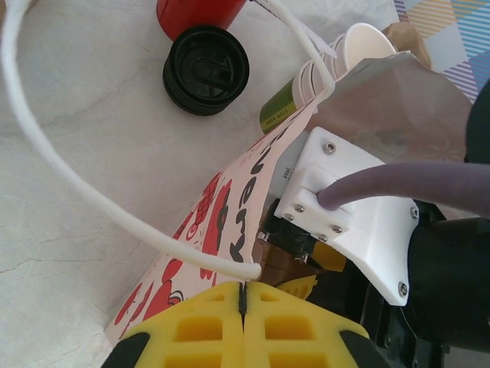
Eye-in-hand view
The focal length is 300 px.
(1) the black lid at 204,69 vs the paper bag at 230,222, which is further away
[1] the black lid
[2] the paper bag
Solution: 1
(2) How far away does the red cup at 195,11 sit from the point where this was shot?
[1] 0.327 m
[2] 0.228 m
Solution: 1
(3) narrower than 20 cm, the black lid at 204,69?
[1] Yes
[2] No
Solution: 1
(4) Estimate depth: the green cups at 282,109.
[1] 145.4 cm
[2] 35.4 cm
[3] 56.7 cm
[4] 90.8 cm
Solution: 2
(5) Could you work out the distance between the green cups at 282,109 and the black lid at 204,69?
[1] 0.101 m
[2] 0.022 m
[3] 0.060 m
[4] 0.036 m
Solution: 1
